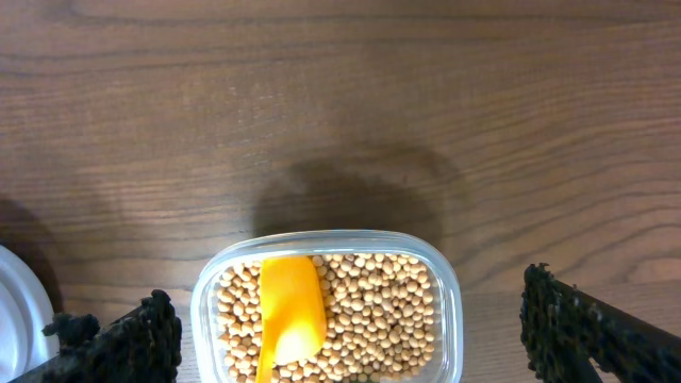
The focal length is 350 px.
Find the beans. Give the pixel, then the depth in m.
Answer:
(384,313), 0.224 m

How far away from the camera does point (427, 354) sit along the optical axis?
8.84 inches

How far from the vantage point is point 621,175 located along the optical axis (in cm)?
25.5

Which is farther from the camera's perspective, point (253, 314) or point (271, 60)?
point (271, 60)

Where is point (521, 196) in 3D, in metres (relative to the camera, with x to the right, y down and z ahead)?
(0.140, 0.005, 0.260)

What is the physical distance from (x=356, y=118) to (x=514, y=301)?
190mm

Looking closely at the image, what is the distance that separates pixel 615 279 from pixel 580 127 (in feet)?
0.402

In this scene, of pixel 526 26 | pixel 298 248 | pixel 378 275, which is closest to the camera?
pixel 298 248

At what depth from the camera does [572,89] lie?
0.249 m

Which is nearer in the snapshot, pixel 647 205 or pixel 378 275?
pixel 378 275

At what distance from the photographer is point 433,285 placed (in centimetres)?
21.4

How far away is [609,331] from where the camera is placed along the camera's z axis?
6.4 centimetres

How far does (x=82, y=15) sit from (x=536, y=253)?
1.274 ft

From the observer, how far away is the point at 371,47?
250 millimetres

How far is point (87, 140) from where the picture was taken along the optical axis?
0.877 feet

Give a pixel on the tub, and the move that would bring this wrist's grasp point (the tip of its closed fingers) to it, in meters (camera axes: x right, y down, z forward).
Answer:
(331, 239), offset (-0.003, -0.006, 0.107)

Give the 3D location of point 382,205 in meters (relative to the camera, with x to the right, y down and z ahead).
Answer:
(0.035, 0.012, 0.265)

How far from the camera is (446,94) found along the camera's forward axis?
253 mm

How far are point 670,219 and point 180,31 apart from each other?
39.3 centimetres
